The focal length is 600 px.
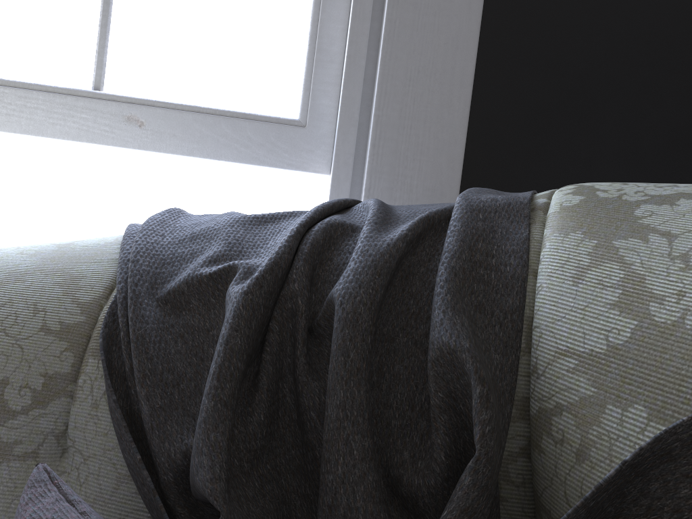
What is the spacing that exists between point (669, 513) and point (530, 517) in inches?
5.1

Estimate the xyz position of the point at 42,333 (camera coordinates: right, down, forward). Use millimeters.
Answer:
(-283, 58, 559)

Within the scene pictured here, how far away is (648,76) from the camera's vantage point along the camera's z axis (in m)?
1.27

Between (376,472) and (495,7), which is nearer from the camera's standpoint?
(376,472)

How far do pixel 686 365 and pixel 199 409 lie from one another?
0.35m

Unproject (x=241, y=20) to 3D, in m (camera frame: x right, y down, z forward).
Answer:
(-0.21, -0.49, 1.18)

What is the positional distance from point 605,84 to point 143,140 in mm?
956

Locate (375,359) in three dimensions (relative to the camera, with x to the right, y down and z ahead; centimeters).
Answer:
(2, 7, 48)

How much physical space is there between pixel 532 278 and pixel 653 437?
0.17 metres

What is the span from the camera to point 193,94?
3.88ft

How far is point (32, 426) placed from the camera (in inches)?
20.5

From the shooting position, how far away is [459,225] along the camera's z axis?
53 cm

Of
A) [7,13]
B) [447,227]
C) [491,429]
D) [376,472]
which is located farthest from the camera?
[7,13]

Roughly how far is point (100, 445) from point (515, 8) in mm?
1161

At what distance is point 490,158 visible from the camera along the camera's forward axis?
49.5 inches

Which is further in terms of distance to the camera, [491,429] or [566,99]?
[566,99]

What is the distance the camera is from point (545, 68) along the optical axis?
1259 millimetres

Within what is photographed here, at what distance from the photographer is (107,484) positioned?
0.50 m

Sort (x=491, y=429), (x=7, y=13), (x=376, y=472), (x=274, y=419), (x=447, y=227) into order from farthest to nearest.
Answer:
(x=7, y=13) > (x=447, y=227) > (x=274, y=419) > (x=376, y=472) > (x=491, y=429)

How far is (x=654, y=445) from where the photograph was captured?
34 cm

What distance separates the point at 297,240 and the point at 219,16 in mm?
814

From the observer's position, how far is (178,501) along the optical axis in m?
0.46

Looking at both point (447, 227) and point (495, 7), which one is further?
point (495, 7)
